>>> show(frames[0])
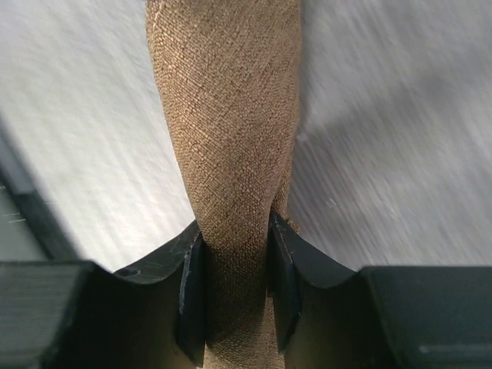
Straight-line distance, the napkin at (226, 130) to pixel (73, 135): 0.14 m.
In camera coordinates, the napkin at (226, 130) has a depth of 0.10 m.
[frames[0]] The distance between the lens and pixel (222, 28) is 0.10 m.
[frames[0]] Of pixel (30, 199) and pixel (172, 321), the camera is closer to pixel (172, 321).
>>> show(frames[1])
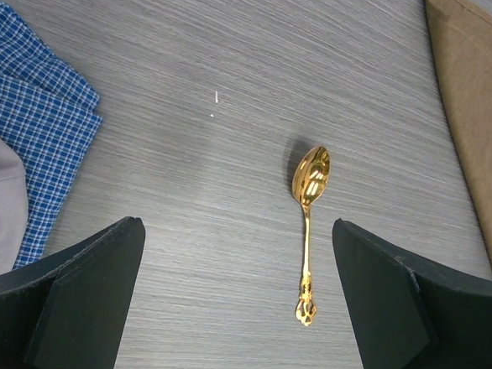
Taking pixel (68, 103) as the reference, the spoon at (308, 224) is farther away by 0.11 m.
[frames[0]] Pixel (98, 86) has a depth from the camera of 0.18 m.
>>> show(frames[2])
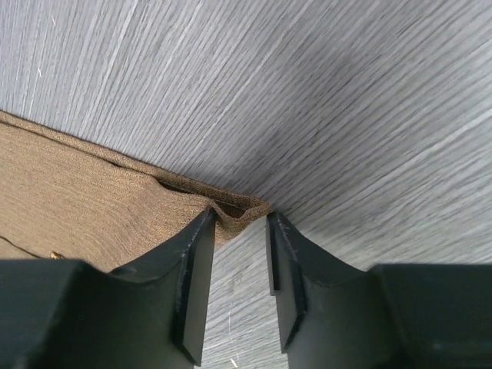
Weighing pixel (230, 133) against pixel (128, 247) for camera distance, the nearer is pixel (230, 133).
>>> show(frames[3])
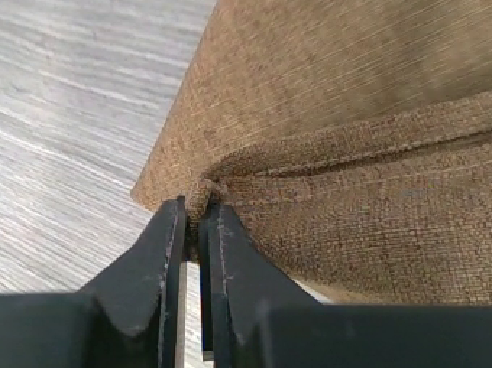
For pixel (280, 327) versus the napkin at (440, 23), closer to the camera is pixel (280, 327).
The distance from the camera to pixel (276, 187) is 0.17 m.
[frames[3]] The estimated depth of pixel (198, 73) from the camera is 0.19 m.
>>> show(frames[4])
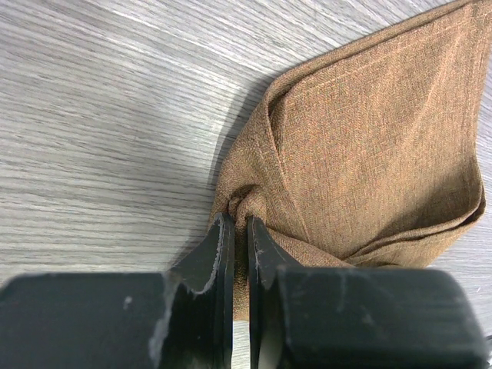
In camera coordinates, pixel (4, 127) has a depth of 0.10 m.
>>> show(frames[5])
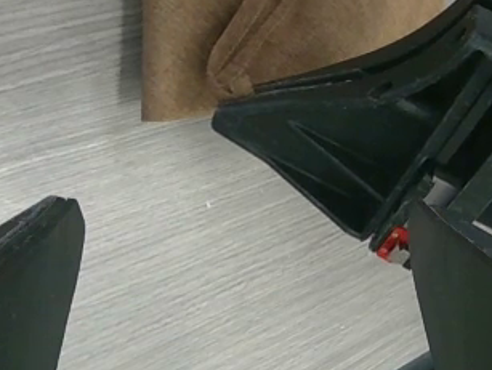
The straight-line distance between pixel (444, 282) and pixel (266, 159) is 0.15 m.
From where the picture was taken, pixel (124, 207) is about 0.32 m away.
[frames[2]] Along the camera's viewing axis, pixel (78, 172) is 0.21 m out.
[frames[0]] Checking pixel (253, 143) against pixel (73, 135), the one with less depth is pixel (253, 143).
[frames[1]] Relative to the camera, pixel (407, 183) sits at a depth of 0.40 m.
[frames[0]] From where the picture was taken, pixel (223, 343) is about 0.12 m away.
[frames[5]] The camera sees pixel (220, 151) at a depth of 0.34 m.
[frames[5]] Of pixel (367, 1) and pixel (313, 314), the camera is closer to pixel (367, 1).
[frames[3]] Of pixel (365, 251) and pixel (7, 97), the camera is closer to pixel (365, 251).
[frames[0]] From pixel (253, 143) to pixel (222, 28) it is 0.04 m.
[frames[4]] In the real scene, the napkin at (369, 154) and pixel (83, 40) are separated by 0.16 m, point to point.
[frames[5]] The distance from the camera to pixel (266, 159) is 0.26 m.
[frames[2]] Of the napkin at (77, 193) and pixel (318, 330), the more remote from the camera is the napkin at (77, 193).
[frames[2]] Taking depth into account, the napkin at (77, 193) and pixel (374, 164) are 0.21 m apart.
